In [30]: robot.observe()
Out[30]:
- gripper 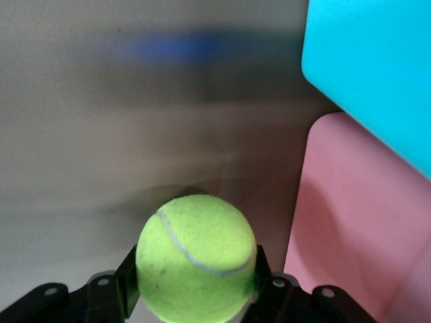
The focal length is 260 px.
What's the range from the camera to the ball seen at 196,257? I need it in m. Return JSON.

{"estimate_m": 0.117}

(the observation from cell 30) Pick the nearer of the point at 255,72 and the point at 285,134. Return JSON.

{"estimate": "point at 255,72"}

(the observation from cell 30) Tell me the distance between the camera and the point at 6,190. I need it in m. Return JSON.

{"estimate_m": 0.126}

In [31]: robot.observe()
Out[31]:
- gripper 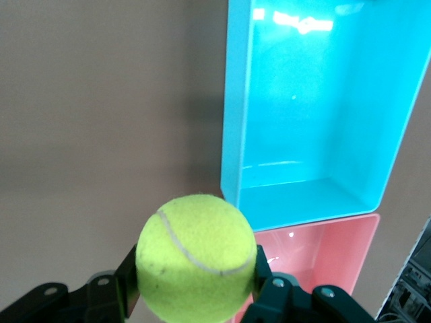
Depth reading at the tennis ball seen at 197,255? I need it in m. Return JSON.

{"estimate_m": 0.117}

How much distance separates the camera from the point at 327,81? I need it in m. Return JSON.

{"estimate_m": 0.403}

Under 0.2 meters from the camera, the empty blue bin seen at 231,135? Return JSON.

{"estimate": false}

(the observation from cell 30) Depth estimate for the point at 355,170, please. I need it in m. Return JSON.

{"estimate_m": 0.111}

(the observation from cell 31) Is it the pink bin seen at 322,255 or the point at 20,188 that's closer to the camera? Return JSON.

{"estimate": "point at 20,188"}

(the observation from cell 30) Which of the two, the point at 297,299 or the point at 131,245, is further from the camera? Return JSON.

{"estimate": "point at 131,245"}

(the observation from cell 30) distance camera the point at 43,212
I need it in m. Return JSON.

{"estimate_m": 0.138}

